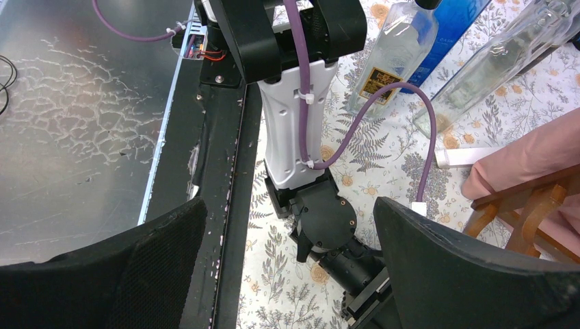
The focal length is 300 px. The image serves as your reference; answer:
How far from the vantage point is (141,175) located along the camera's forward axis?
46.4 centimetres

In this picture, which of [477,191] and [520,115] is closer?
[477,191]

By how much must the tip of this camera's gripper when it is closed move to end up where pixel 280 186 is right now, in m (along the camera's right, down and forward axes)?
(-0.014, 0.003, 0.185)

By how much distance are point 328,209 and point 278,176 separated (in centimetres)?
6.5

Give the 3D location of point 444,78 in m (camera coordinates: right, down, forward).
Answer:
(0.303, -0.178, 0.586)

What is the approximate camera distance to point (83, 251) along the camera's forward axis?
0.082 m

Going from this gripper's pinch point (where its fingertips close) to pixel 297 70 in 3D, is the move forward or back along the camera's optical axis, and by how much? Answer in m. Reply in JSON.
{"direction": "forward", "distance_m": 0.055}

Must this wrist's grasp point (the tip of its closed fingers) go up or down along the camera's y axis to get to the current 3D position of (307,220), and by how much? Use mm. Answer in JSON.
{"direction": "down", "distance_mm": 35}

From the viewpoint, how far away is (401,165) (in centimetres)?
51.3

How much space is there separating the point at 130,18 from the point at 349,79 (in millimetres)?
438

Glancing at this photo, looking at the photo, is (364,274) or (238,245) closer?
(364,274)

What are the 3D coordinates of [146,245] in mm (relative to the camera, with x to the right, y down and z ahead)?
(-44, 24, 89)

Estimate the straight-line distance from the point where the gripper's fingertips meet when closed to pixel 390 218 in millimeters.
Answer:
48

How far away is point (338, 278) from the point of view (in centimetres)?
35.3

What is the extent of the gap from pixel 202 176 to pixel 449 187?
0.416 metres

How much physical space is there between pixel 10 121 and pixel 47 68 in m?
0.110

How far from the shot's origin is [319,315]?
421 millimetres

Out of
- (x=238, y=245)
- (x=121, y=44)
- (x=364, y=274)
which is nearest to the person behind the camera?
(x=364, y=274)

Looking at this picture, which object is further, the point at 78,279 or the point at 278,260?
the point at 278,260

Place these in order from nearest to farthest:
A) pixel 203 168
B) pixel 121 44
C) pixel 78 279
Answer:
pixel 78 279, pixel 203 168, pixel 121 44

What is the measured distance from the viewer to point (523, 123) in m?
0.567

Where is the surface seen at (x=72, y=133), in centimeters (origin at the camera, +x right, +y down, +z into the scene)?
(-36.0, -5.5, 47.7)

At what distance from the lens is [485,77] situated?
1.326 feet

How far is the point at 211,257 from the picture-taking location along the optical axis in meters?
0.434

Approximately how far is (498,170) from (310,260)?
307 mm

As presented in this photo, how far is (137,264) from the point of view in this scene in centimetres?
8.4

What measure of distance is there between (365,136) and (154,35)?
0.438 meters
